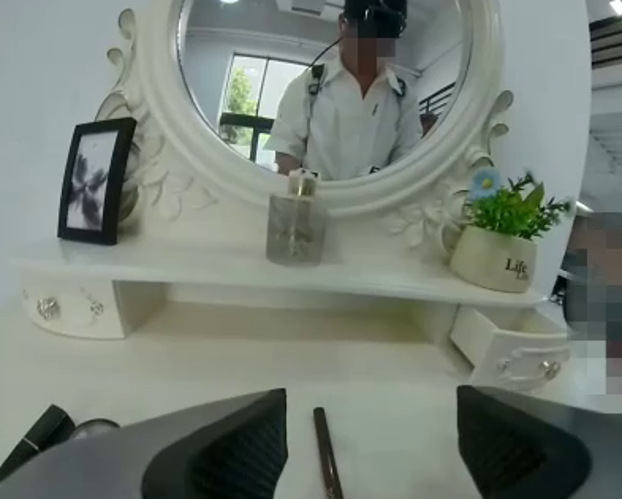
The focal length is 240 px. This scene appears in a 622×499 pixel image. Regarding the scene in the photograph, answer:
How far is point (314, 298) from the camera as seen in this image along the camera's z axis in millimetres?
353

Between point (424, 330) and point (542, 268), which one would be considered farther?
point (542, 268)

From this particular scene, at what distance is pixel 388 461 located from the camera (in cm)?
13.0

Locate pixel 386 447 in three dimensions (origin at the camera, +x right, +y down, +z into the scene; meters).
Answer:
(0.051, 0.153, 0.142)

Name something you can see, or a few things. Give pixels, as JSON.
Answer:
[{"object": "black lipstick tube", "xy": [34, 441]}, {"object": "glass jar", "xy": [296, 225]}, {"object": "thin dark makeup pencil", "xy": [337, 498]}, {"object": "round mirror", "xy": [334, 38]}]

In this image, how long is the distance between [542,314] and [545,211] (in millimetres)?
156

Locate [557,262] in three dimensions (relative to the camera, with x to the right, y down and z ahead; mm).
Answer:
(638, 20, 417)

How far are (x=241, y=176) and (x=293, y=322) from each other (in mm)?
201

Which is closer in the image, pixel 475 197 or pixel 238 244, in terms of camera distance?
pixel 475 197

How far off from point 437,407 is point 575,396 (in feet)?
0.68

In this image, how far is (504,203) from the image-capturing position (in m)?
0.22

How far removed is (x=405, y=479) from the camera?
0.375 ft

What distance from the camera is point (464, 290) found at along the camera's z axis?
24.4 centimetres

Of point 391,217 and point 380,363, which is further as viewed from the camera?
point 391,217

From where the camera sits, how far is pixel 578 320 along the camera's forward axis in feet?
0.20

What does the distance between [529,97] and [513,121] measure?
84 millimetres

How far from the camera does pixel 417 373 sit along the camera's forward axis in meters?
0.23

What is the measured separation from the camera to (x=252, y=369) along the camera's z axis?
0.742 ft
